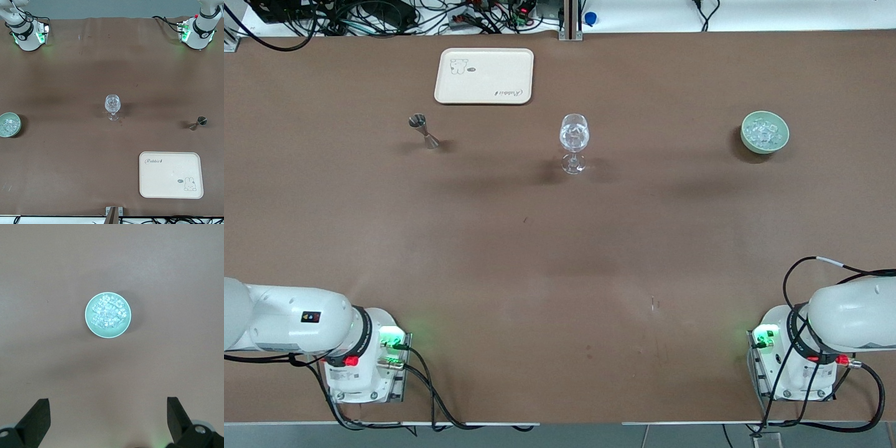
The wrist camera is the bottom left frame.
side shift to align with the ice near 107,313: Left 2.8 cm.
the green bowl near 88,310 distance from fingertips: 44.8 cm.
tool tip to the ice near 107,313 along axis: 44.4 cm.
the ice near 107,313 vert. offset from the gripper's centerline, wrist cam: Up 5.4 cm.
